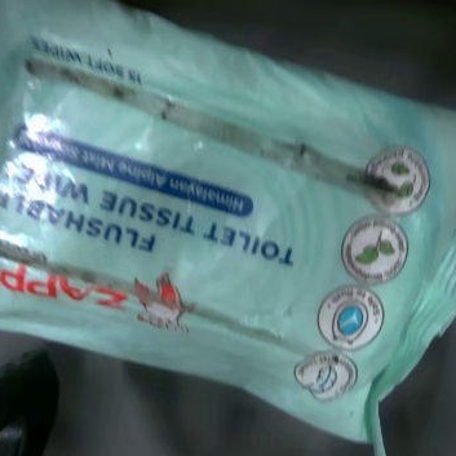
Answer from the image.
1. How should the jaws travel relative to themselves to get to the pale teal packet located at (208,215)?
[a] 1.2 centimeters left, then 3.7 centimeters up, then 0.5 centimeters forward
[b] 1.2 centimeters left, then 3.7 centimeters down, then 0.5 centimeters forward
[a]
